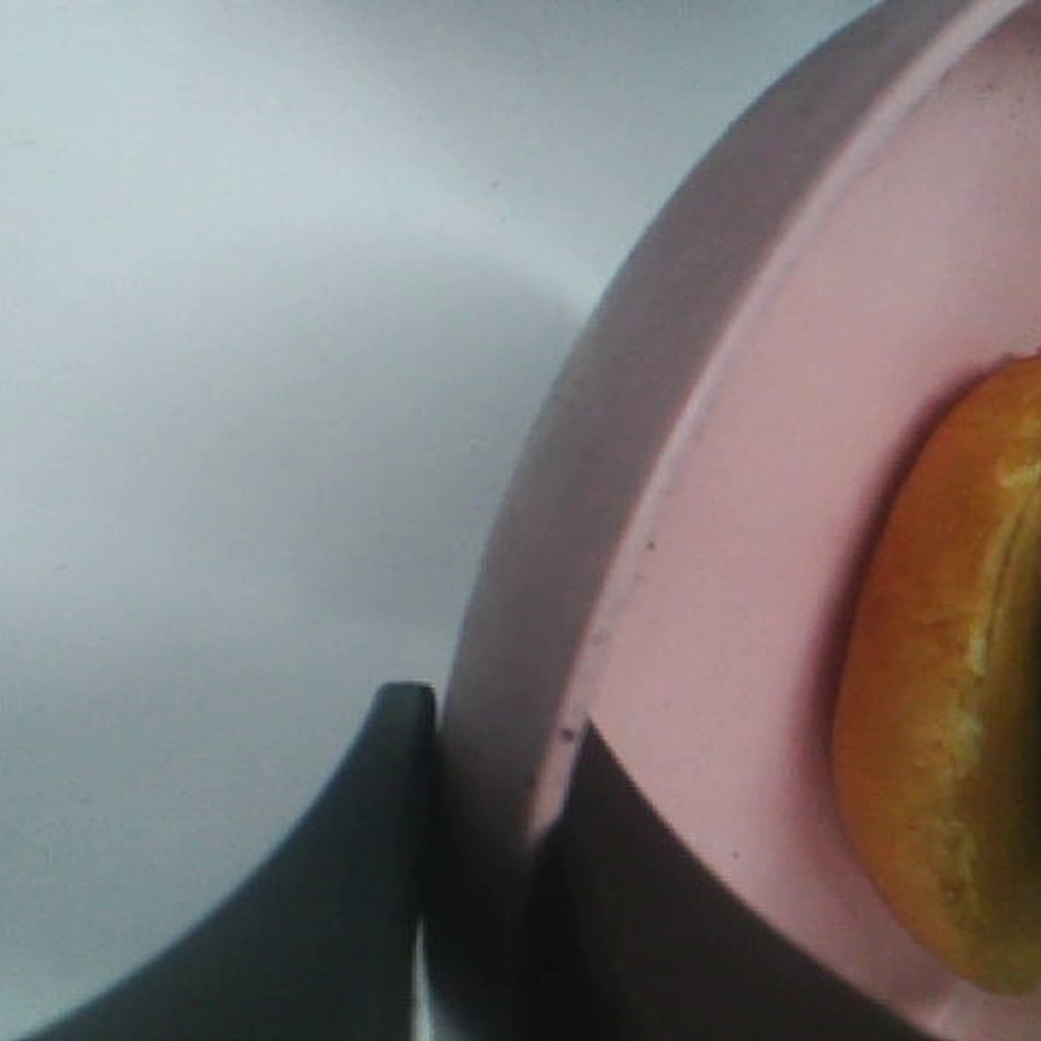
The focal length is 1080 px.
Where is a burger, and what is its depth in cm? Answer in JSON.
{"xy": [981, 718], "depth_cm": 14.9}
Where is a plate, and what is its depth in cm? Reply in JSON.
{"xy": [753, 545], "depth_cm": 14.6}
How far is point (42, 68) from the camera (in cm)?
20.4
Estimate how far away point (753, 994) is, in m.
0.066
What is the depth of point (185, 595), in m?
0.237
